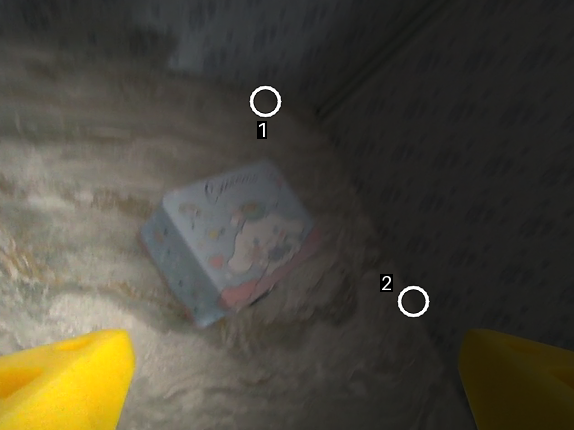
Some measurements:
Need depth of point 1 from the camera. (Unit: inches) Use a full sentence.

From the lens, point 1 is about 26.1 in away.

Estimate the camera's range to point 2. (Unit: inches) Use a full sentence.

From the viewpoint of this photo, point 2 is 28.1 in away.

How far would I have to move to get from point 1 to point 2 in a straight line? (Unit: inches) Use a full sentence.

The 3D distance between point 1 and point 2 comes to 19.3 in.

